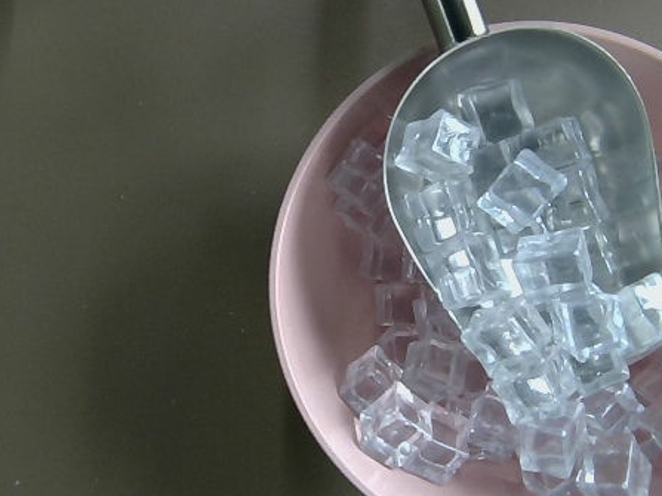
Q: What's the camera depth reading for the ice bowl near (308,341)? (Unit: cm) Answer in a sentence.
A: The ice bowl near (308,341) lies at roughly 28.0 centimetres from the camera.
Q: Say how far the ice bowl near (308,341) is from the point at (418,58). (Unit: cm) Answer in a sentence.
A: Between the ice bowl near (308,341) and the point at (418,58), the distance is 12.0 centimetres.
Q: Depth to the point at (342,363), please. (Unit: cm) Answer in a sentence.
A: The picture puts the point at (342,363) at a depth of 30.8 centimetres.
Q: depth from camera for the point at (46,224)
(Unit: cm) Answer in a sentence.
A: Seen from the camera, the point at (46,224) lies at a depth of 36.0 centimetres.
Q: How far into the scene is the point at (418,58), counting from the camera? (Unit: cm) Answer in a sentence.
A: The distance between the camera and the point at (418,58) comes out to 26.3 centimetres.
